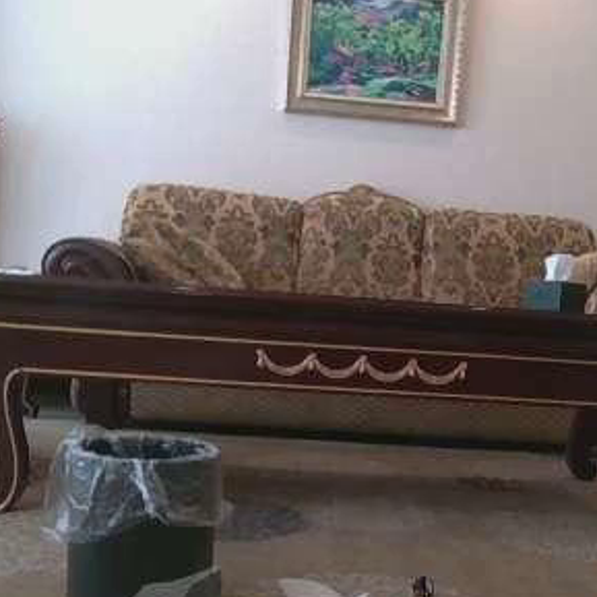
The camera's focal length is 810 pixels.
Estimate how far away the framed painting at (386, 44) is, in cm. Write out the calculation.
Actual size ≈ 76.7 cm
Edges: (292, 37), (461, 51)
Size in pixels = √((461 − 292)² + (51 − 37)²) = 170 px
Depth = focal length × actual size / size in pixels = 810 × 76.7 / 170 = 365.5 cm
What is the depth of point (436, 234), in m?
3.489
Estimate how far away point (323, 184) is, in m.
3.722
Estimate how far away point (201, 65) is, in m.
3.620
